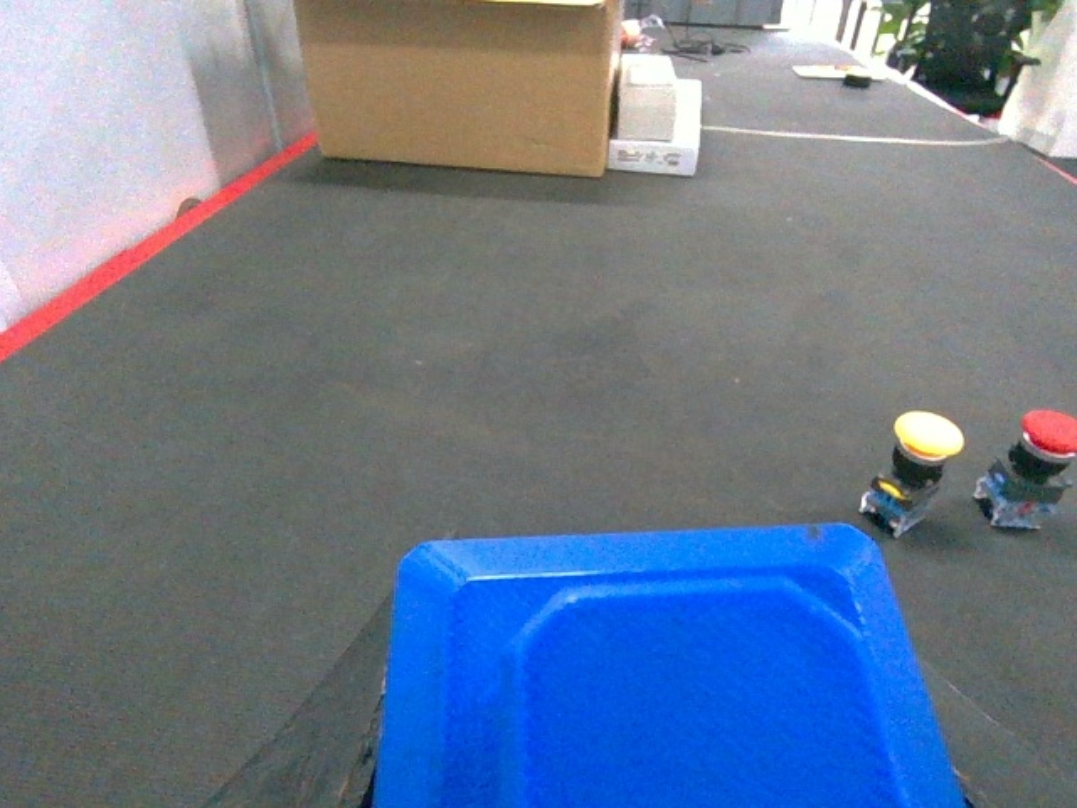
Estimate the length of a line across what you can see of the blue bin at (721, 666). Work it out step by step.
True span ~ 5.1 cm
Edge pixels: (389, 666), (916, 666)
Span in pixels = 916 - 389 = 527 px
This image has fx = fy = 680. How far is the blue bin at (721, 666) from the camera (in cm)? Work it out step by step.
Distance from the camera = focal length * true span / span in pixels = 680 * 5.1 / 527 = 6.6 cm
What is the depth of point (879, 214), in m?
0.966
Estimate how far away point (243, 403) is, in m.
0.565
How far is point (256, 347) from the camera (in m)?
0.638
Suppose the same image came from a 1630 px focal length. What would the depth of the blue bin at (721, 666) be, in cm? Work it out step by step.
Distance from the camera = focal length * true span / span in pixels = 1630 * 5.1 / 527 = 15.8 cm
